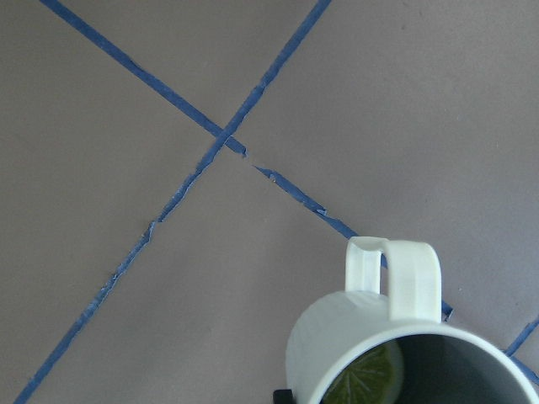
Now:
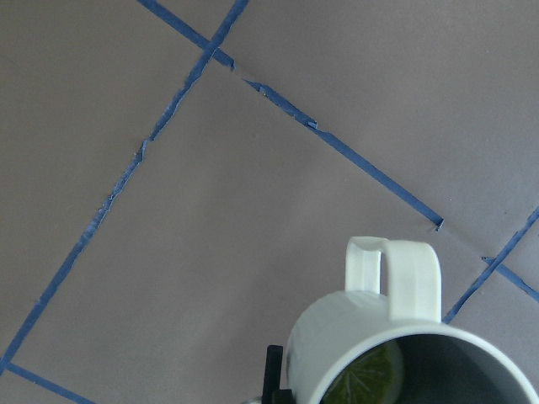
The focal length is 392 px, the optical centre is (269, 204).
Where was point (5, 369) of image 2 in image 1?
out of view
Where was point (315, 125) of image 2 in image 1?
[323, 212]
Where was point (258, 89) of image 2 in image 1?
[269, 176]
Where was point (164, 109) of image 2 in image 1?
[174, 192]
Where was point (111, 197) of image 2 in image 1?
[115, 276]
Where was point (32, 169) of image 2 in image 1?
[38, 246]
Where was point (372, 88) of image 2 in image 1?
[382, 178]
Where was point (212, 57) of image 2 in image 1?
[225, 145]
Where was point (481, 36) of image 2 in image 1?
[491, 131]
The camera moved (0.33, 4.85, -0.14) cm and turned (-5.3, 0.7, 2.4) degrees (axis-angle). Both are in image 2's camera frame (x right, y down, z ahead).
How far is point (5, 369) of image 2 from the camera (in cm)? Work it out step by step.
In image 1: out of view, so can't triangulate
Depth ≈ 41.4 cm
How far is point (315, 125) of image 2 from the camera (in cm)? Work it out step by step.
In image 1: (323, 212)
Lens distortion: small
With the camera's turn undone = (323, 212) rotated by (5.3, -0.7, -2.4) degrees = (318, 174)
Parallax in y = 174 - 125 = 49 px
Pixels from centre = 174 - 204 = -30 px
Depth = (focal length × move down - pixels from centre × move ahead) / parallax = (392 × 4.85 - (-30) × (-0.14)) / 49 = (1901.2 - 4.2) / 49 = 1897 / 49 = 38.7 cm
